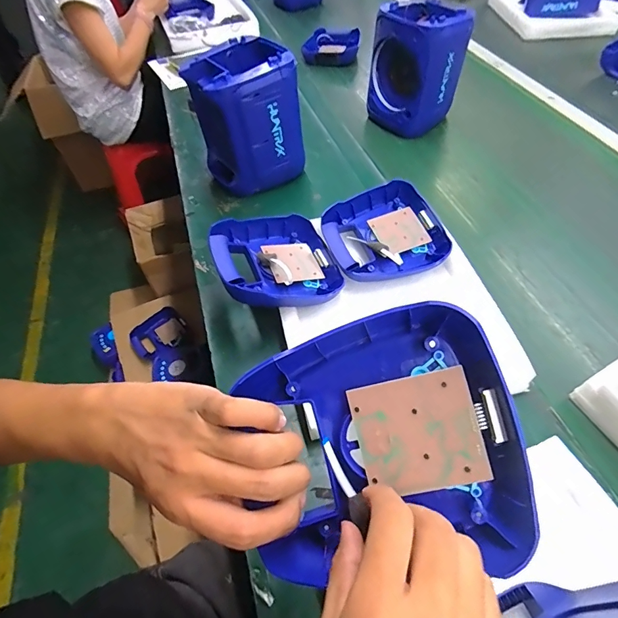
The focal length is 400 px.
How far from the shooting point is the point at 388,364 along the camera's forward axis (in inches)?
11.06

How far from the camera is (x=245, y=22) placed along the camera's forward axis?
1.325 metres

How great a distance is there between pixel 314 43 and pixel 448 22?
0.594 metres

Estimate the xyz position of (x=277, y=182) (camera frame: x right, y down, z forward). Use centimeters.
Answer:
(-6.3, -25.0, 78.0)

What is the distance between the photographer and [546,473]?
42.9cm

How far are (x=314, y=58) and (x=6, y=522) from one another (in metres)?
1.597

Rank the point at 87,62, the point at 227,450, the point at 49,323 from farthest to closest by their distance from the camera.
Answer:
the point at 49,323, the point at 87,62, the point at 227,450

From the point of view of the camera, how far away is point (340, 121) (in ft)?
3.200

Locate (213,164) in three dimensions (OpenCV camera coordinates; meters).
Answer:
(-0.194, -0.295, 0.804)

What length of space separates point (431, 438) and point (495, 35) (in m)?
1.690

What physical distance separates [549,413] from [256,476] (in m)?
0.425

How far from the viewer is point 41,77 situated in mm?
1735

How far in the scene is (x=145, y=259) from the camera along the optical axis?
1408mm

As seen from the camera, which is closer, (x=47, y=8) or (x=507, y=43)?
(x=47, y=8)

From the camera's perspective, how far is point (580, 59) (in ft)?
4.431

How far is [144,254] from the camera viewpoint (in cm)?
142.6

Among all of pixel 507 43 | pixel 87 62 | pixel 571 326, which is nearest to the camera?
pixel 571 326

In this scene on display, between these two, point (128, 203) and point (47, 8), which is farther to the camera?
point (128, 203)

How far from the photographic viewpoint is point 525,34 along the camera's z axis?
1.336 meters

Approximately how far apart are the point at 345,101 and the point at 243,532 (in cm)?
109.4

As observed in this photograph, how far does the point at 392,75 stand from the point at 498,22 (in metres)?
0.795

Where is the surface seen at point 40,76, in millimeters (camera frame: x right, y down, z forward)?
(-1177, -1018, 1733)

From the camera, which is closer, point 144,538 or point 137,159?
point 144,538
